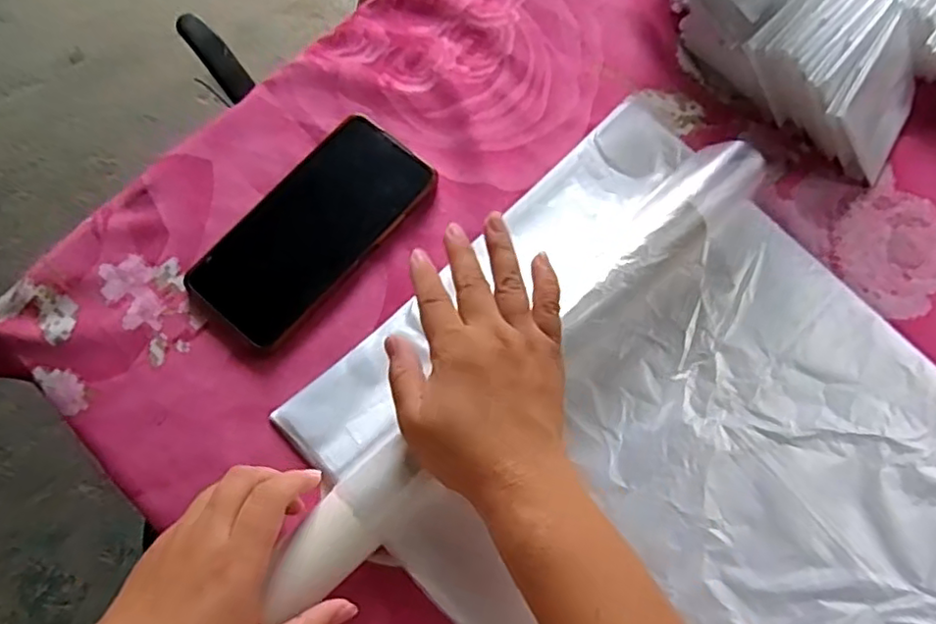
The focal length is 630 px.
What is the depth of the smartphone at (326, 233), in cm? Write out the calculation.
Opposite edges: (399, 142), (218, 324)
Physical size parallel to the image plane ≈ 16.4 cm
Size in pixels = √((399 - 218)² + (324 - 142)²) = 257 px
Depth = focal length × physical size / size in pixels = 630 × 16.4 / 257 = 40.2 cm
